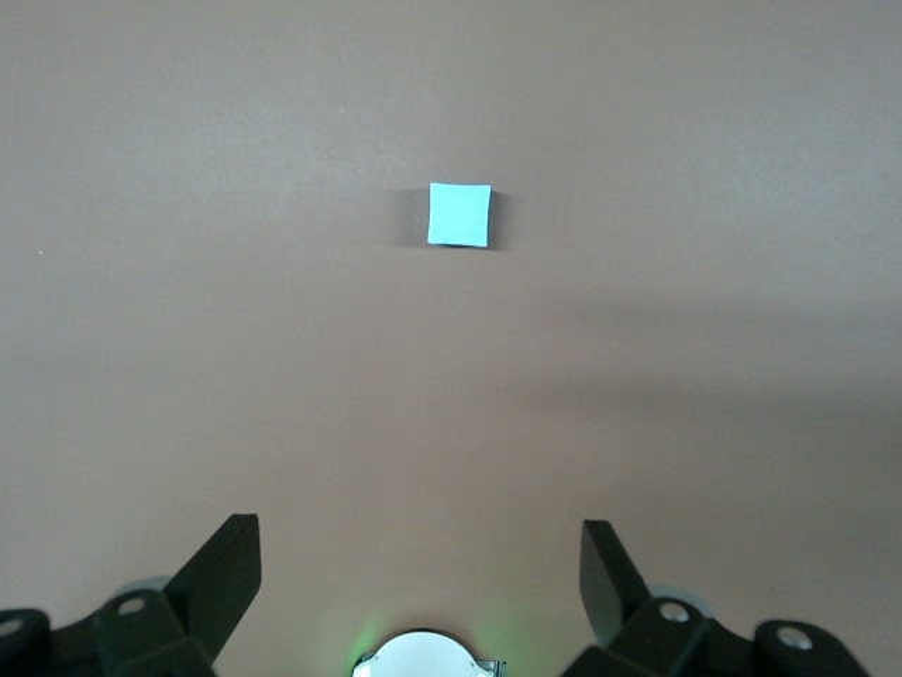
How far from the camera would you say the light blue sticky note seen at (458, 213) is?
548 mm

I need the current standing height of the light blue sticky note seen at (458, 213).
65 mm

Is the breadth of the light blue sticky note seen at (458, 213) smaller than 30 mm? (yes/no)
No

